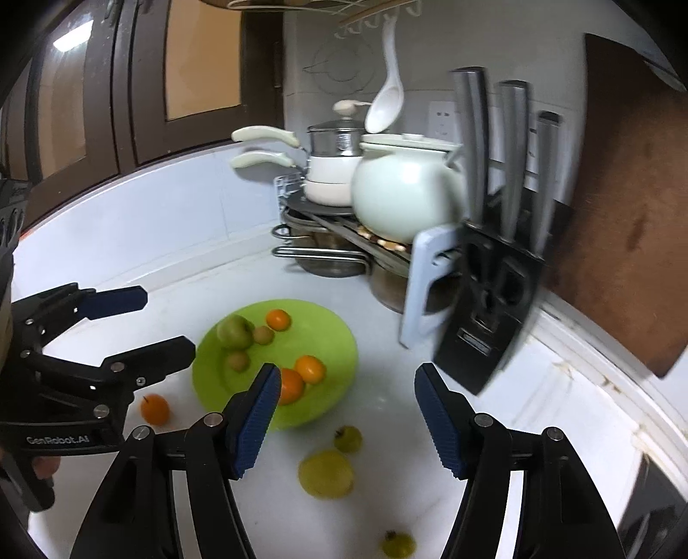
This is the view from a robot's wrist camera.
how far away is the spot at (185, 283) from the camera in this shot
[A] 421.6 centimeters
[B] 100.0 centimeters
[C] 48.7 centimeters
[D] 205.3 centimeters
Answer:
C
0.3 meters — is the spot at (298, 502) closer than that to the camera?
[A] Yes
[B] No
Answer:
A
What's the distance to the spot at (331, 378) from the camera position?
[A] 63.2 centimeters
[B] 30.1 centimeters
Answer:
B
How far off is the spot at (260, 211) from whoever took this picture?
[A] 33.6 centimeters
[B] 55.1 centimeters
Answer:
B
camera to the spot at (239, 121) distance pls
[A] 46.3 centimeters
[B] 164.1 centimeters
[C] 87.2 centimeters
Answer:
A
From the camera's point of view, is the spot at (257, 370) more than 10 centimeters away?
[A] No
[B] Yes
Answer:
B
